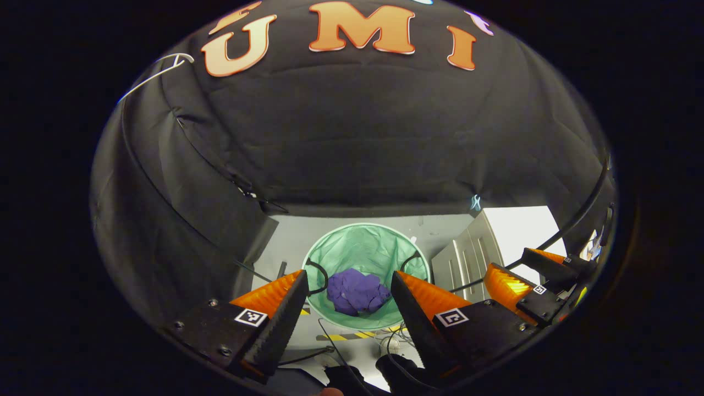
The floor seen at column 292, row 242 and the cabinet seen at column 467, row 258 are 37 in apart.
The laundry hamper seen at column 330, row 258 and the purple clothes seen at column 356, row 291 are 8 in apart.
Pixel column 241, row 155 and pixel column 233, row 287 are 31 in apart.
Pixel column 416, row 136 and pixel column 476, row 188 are 23 in apart.
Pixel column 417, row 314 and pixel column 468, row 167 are 38 in apart.
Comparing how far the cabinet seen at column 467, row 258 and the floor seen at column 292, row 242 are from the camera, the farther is the floor.
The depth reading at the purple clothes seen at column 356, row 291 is 24 in.
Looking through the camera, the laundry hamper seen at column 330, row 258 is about 23 in away.
